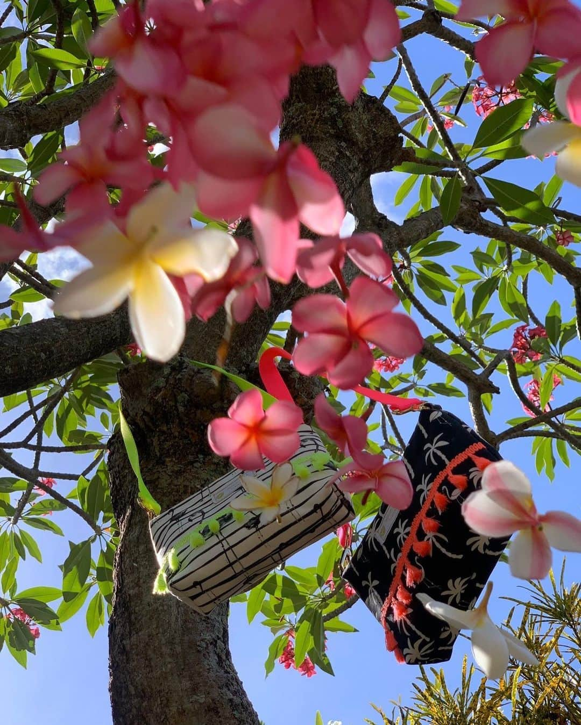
From the image, the width of the white plumeria flower at <147, 268> is estimated at 2.9 in.
The flower petal at <156, 313> has a width of 1.0 in.
The range from the camera to the hanging bag at <236, 537> is 33.4 in.
From the viewpoint of this photo, the white plumeria flower at <147, 268> is 16.8 in away.
Of the neon green strap at <135, 465> and the flower petal at <156, 313>, the one nearer the lens is the flower petal.
The object referred to as the flower petal at <156, 313> is roughly 1.8 in long.
